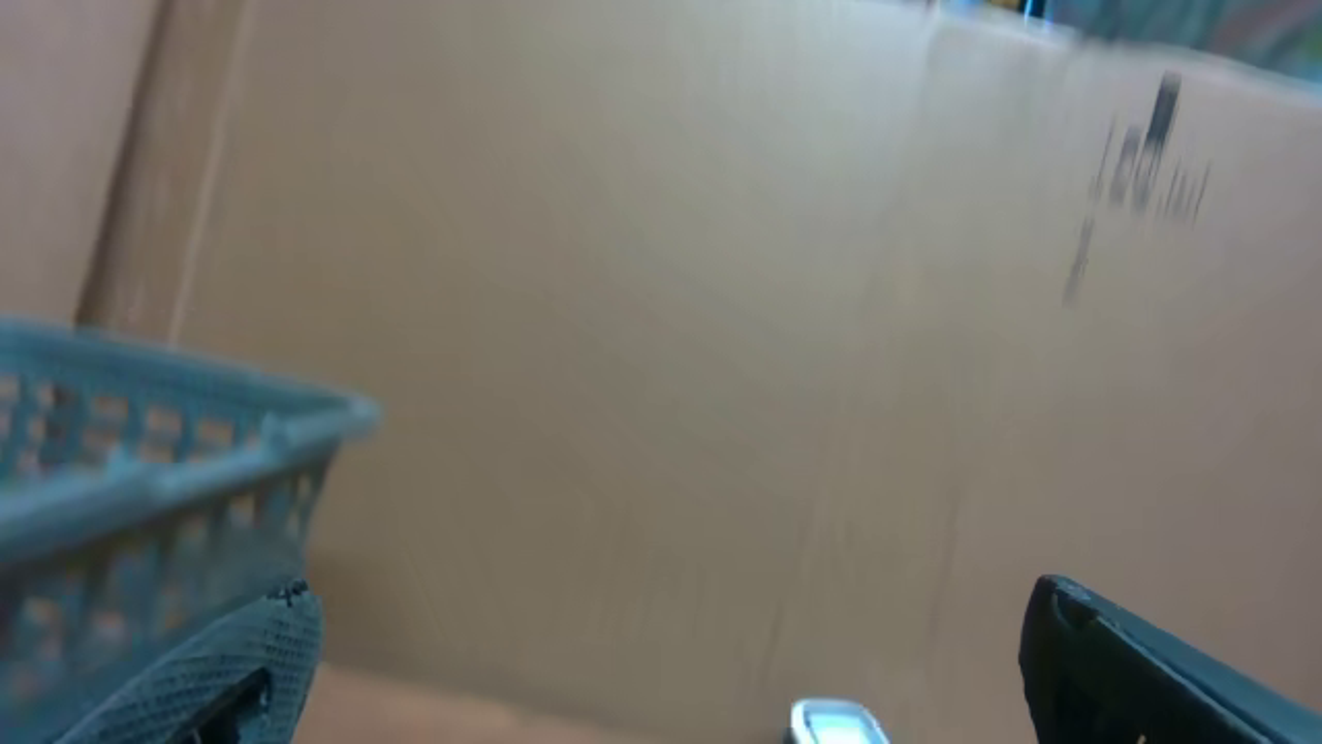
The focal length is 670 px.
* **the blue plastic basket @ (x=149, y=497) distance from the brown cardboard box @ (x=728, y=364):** 48.9 cm.
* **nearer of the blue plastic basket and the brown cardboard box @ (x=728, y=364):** The blue plastic basket.
